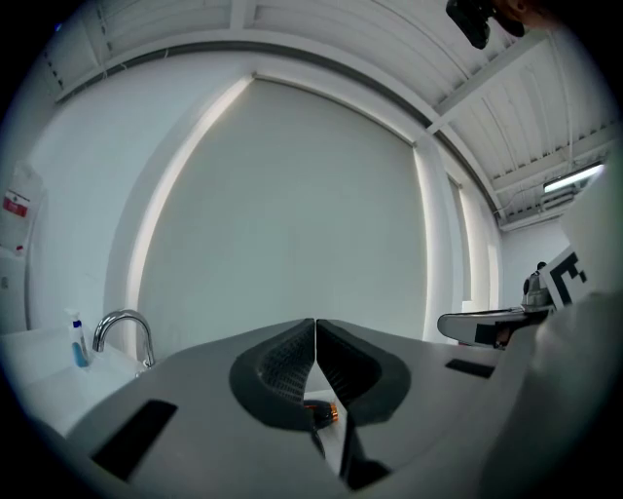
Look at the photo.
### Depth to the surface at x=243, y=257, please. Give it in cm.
The surface at x=243, y=257 sits about 49.1 cm away.

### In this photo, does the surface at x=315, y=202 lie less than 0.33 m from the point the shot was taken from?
Nope

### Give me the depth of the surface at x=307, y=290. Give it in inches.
The depth is 21.5 in.

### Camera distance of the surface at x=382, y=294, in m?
It's roughly 0.664 m from the lens.

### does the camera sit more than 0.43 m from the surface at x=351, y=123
Yep

